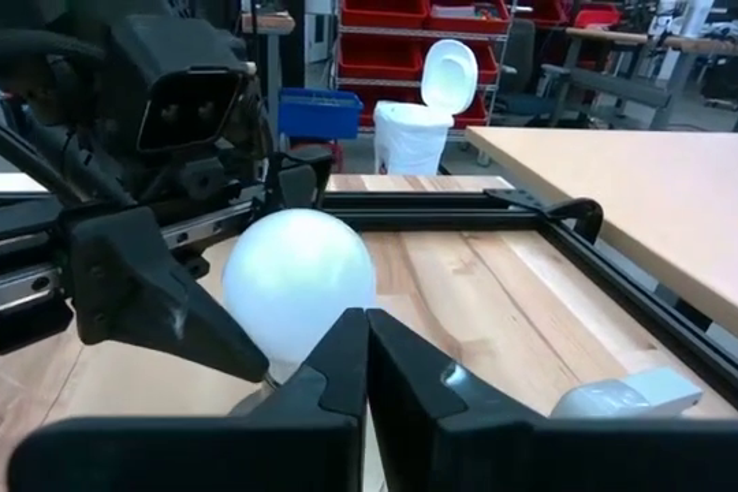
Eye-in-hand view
What's the lateral misalignment of the bulb at [298, 268] relative to the jaws?
Answer: left: 1.9 cm
How far forward until the jaws are level with the bulb at [298, 268]?
Answer: ~5.7 cm
